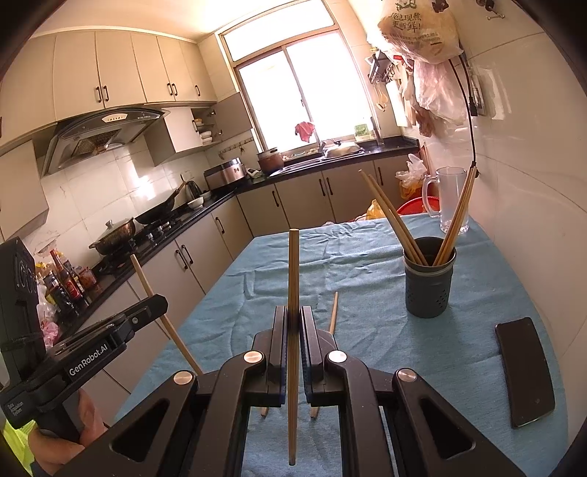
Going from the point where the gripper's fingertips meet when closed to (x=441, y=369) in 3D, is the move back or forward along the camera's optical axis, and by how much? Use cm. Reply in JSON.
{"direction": "forward", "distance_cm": 7.9}

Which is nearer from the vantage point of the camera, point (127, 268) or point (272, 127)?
point (127, 268)

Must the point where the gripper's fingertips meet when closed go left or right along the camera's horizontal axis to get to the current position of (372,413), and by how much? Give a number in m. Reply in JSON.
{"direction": "right", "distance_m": 0.023}

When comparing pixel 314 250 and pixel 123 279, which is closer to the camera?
pixel 314 250

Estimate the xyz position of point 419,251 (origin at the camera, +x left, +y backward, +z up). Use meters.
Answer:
(-0.191, -0.292, 0.004)

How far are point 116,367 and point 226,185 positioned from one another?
1.531 metres

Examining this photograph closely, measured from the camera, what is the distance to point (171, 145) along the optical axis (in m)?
1.433

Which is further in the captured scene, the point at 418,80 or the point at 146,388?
the point at 418,80

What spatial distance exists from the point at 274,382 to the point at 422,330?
11.52 inches

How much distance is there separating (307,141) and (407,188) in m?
0.966

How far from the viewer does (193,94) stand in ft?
4.933

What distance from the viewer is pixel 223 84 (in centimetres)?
171.9

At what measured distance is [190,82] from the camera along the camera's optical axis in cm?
144.6

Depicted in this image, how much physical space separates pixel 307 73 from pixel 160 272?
79.85 inches

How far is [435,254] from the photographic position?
292 mm

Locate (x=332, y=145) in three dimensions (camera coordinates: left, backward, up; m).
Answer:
(-0.334, -1.568, 0.830)

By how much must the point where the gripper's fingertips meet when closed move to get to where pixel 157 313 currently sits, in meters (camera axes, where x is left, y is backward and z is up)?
(0.111, -0.032, -0.013)

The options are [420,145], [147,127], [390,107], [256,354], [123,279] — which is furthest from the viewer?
[390,107]

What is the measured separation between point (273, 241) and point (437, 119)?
2.947ft

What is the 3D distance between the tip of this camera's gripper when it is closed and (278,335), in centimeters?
3.6

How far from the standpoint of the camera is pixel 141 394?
291mm

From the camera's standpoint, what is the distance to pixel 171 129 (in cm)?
140.5

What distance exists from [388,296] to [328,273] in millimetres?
147

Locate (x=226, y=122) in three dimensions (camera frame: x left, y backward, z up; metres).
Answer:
(0.633, -1.935, 1.325)

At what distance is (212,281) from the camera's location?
4.619ft

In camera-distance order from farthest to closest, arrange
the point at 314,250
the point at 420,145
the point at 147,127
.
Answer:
1. the point at 147,127
2. the point at 420,145
3. the point at 314,250

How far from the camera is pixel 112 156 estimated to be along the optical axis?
1.172 meters
